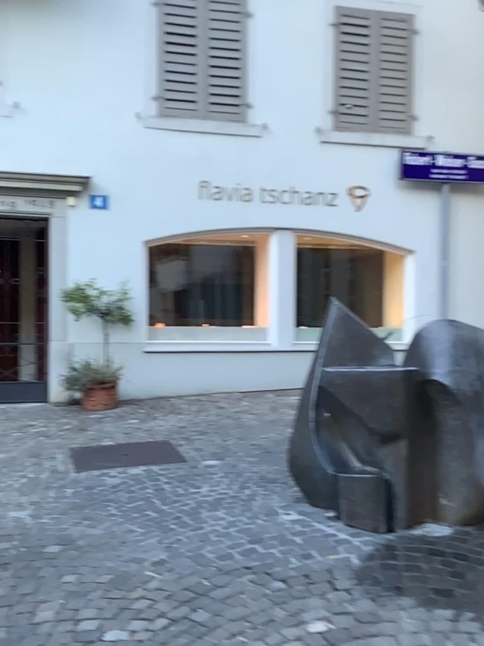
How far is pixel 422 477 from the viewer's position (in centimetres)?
423

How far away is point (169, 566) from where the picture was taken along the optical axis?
3852mm

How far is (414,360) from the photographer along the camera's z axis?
4281mm

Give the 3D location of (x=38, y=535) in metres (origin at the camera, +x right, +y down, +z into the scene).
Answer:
(-1.10, 1.15, 4.43)

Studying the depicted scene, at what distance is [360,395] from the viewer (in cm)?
425

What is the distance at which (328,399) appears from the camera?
4448 mm

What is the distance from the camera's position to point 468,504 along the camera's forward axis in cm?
420

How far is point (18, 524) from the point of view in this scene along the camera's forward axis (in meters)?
4.63

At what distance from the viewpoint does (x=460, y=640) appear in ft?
9.73

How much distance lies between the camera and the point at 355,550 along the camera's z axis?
388 cm
